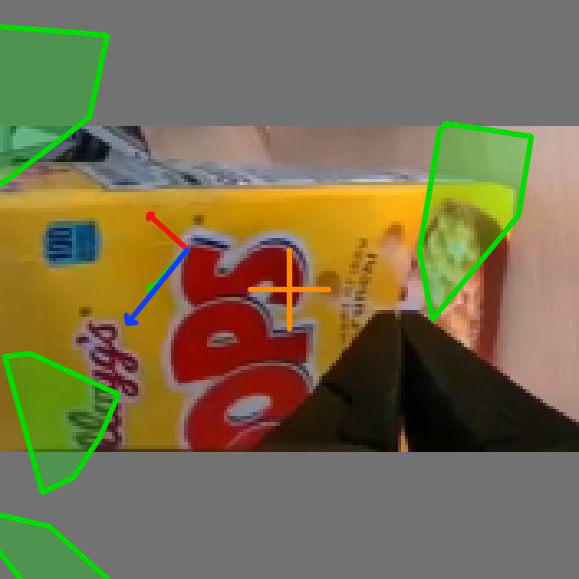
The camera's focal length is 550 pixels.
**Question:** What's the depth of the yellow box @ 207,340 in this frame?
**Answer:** 11.3 centimeters

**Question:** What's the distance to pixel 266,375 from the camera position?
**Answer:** 12.1 centimeters

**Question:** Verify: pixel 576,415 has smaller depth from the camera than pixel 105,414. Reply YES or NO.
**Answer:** NO

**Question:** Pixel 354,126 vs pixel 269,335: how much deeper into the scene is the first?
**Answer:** 6.9 centimeters

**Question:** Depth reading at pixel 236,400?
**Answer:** 12.1 centimeters

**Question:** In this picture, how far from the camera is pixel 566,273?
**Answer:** 13.1 centimeters

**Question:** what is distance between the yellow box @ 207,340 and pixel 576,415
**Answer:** 9.6 centimeters

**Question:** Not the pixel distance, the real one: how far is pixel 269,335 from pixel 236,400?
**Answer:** 1.6 centimeters

